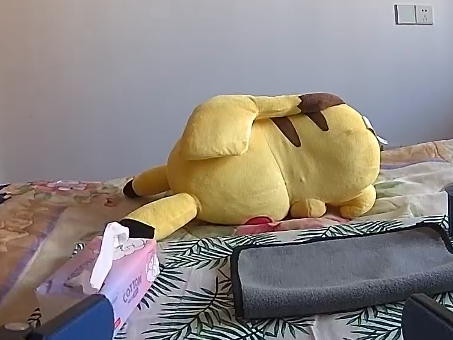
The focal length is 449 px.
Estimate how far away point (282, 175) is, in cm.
73.4
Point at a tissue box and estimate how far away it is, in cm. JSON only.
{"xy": [113, 278], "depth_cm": 42.6}
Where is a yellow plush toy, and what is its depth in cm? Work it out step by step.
Pixel: (276, 163)
Edges: (166, 161), (380, 156)
Apparent size = √((380 − 166)² + (161 − 156)²) = 214 px
Real size ≈ 36.1 cm
Distance from the camera = focal length × real size ÷ apparent size = 449 × 36.1 ÷ 214 = 75.7 cm
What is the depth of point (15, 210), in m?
0.752
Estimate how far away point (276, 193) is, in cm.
72.7
